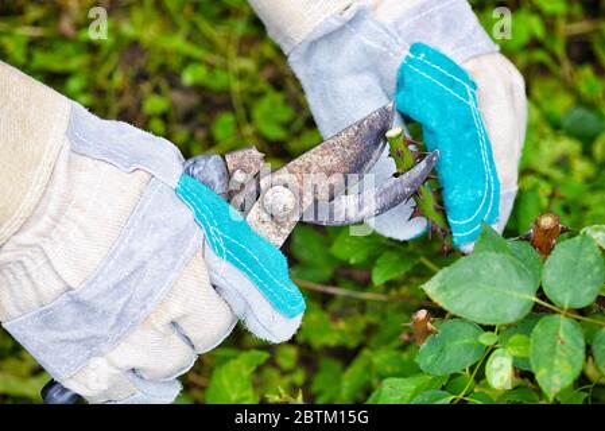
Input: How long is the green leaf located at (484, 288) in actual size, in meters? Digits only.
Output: 0.042
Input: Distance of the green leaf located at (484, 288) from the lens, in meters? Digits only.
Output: 0.453
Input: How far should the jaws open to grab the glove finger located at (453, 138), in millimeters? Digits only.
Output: 27
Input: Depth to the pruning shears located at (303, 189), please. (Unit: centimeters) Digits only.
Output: 55.1
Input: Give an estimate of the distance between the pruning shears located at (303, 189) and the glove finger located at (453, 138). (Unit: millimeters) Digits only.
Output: 80
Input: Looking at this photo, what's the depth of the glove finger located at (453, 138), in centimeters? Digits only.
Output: 57.4
